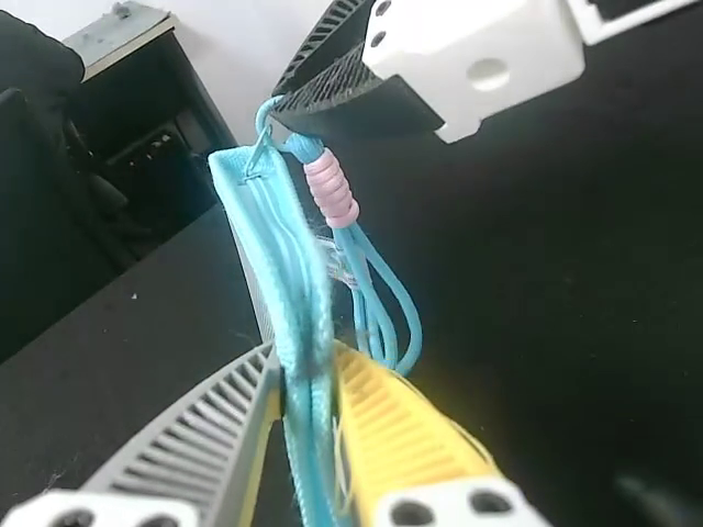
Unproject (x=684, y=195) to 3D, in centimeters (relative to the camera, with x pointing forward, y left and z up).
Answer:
(35.0, -24.2, 4.3)

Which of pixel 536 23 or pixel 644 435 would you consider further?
pixel 644 435

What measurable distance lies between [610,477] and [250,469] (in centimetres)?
23.2

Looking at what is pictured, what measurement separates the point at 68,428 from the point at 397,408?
16.67 inches

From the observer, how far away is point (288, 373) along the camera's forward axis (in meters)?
0.120

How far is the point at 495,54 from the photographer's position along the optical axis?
0.113 metres

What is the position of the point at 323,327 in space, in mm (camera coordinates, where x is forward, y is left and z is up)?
(126, 4, -18)

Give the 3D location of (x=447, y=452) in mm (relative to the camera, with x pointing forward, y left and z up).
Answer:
(88, -19, -35)

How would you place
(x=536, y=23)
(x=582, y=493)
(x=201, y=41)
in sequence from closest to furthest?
(x=536, y=23)
(x=582, y=493)
(x=201, y=41)

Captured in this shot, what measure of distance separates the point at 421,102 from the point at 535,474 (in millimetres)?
227

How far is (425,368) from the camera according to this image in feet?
1.098

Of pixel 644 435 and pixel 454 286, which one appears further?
pixel 454 286

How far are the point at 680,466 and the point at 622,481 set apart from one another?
0.029 m

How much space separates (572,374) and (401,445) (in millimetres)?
242

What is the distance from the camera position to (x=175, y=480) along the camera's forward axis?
81 millimetres

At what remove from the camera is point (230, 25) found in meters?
1.523

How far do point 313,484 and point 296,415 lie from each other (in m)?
0.017

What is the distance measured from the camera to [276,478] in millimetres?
318

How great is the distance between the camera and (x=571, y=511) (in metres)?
0.251

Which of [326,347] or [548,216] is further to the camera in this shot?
[548,216]

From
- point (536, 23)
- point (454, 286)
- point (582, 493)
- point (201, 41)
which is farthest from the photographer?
point (201, 41)

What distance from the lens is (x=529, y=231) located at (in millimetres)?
380

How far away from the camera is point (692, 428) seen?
254mm
